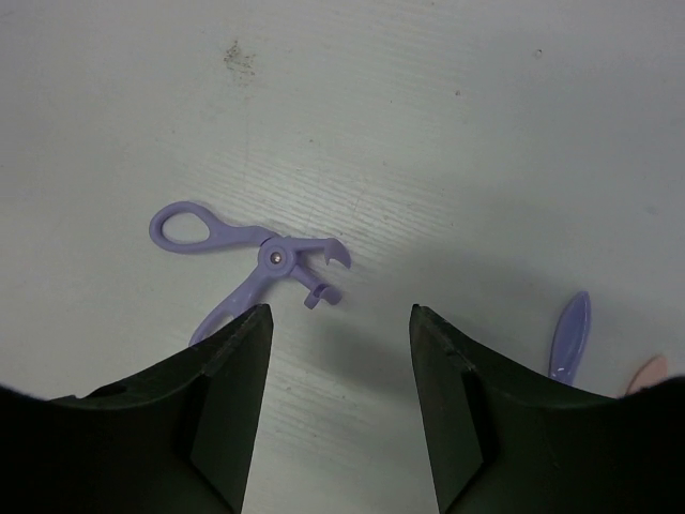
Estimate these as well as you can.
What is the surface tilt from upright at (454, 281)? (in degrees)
About 90°.
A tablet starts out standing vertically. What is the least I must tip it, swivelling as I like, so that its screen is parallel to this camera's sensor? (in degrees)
About 83°.
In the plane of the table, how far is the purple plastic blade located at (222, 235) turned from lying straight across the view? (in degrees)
About 0°.
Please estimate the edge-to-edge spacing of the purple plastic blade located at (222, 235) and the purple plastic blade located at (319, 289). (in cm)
About 1.9 cm.
